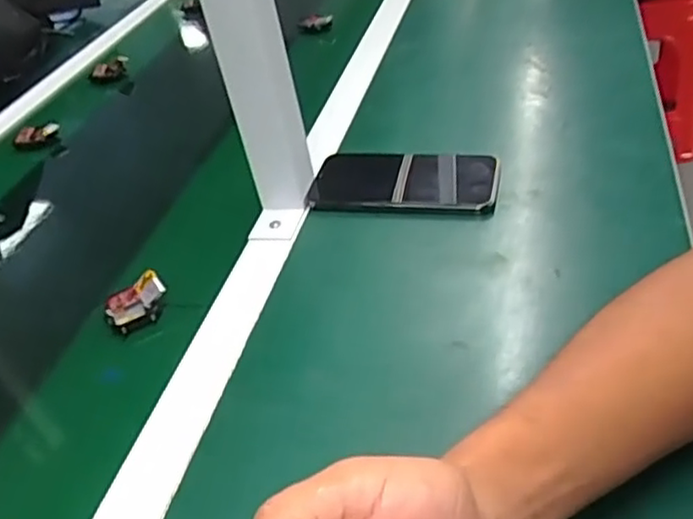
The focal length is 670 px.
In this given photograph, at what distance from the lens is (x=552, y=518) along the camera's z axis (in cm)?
28.2

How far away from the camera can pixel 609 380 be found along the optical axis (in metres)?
0.306

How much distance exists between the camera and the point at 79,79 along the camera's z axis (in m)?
0.869

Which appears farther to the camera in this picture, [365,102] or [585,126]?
[365,102]

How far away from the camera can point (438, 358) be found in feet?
1.413

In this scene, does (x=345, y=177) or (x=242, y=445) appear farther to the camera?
(x=345, y=177)

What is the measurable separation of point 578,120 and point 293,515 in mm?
479

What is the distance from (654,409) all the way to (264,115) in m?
0.370

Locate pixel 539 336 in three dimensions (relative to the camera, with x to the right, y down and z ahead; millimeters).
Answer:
(126, 51, 437)

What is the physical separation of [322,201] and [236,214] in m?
0.094

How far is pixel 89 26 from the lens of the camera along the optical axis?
1093 millimetres

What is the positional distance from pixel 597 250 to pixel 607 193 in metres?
0.065

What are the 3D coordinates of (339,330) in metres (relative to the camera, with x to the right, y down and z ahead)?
(-0.005, 0.048, 0.461)

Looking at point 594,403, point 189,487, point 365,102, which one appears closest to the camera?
point 594,403

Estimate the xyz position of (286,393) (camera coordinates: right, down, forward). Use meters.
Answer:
(-0.038, 0.084, 0.422)

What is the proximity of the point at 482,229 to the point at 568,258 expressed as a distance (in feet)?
0.228

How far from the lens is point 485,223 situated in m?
0.520

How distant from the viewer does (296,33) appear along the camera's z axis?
2.881 ft

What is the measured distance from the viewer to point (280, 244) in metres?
0.544

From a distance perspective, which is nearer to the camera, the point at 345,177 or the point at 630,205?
the point at 630,205

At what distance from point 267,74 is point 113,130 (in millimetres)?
490

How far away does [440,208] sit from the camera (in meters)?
0.537

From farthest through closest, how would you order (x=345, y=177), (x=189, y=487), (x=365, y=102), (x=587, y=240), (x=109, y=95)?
(x=109, y=95)
(x=365, y=102)
(x=345, y=177)
(x=587, y=240)
(x=189, y=487)
